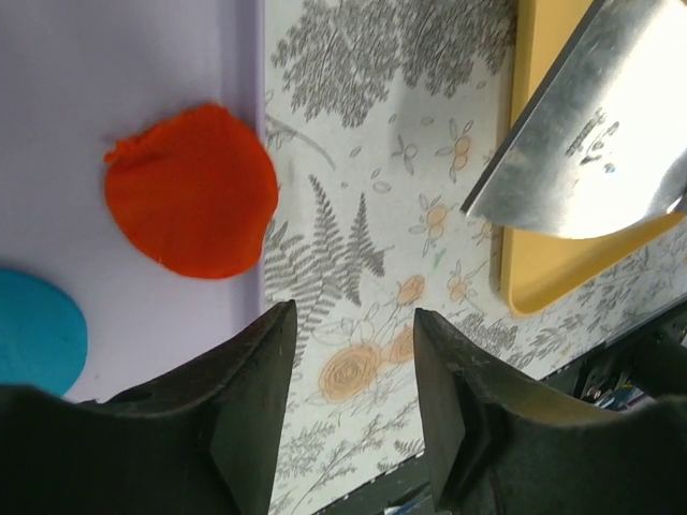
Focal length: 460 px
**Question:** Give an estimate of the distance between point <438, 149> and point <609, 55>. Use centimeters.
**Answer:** 8.7

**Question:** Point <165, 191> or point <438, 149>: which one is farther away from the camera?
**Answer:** point <438, 149>

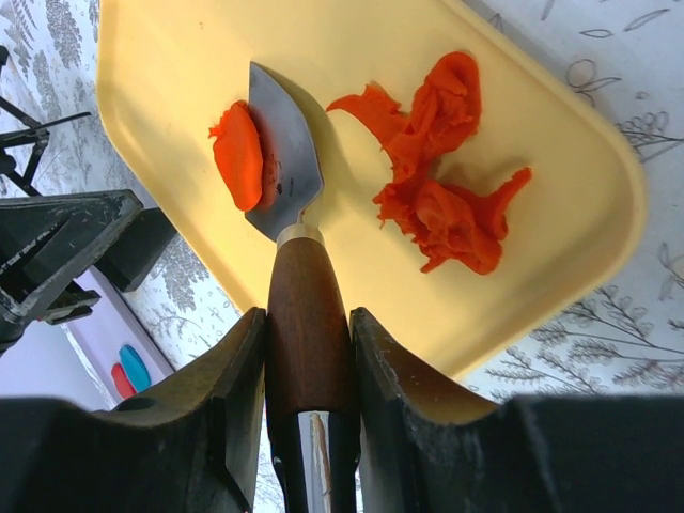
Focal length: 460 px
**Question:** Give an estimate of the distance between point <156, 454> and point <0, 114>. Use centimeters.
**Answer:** 69.6

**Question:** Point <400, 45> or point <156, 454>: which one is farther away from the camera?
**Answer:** point <400, 45>

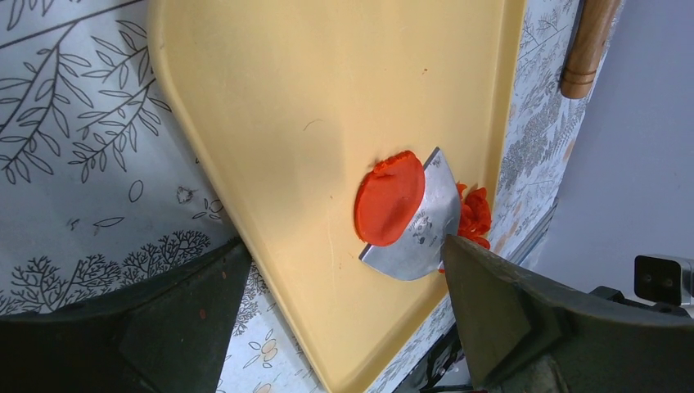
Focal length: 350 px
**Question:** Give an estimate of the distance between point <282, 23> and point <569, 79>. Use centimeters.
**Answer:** 36.1

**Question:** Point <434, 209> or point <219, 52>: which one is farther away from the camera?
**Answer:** point <434, 209>

